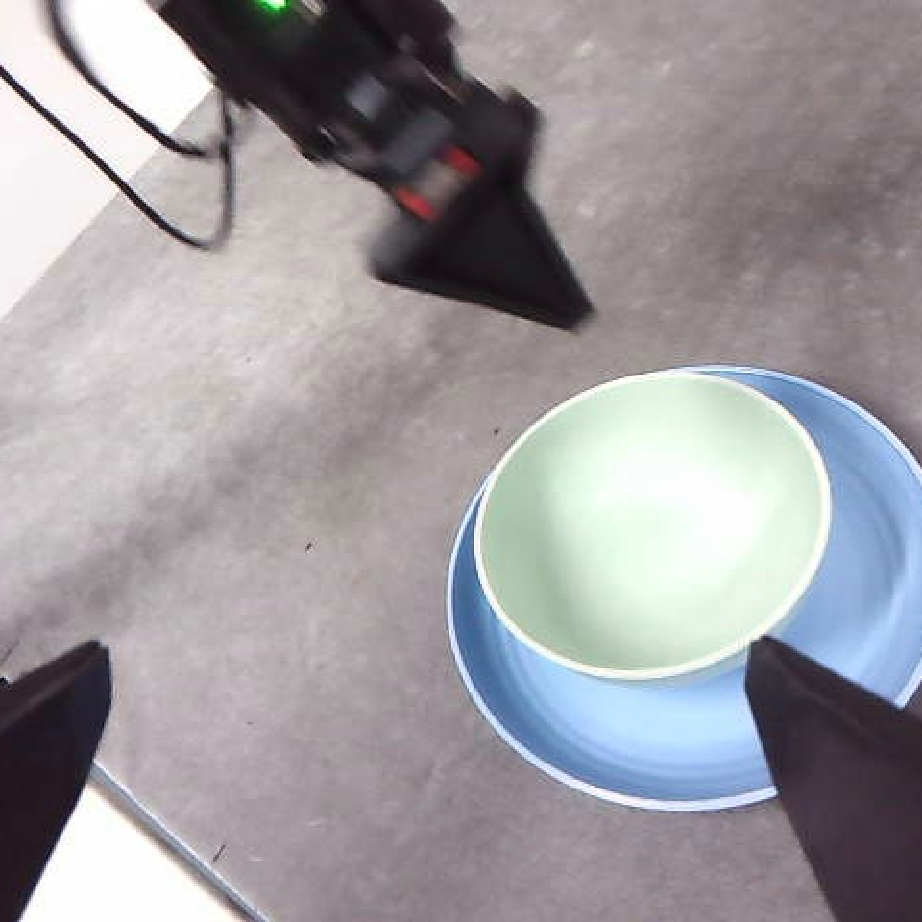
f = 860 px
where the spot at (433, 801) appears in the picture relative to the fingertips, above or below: below
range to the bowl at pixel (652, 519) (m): 0.40
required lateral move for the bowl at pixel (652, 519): right
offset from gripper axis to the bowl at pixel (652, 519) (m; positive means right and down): 0.10, 0.10
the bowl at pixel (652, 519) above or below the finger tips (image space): above
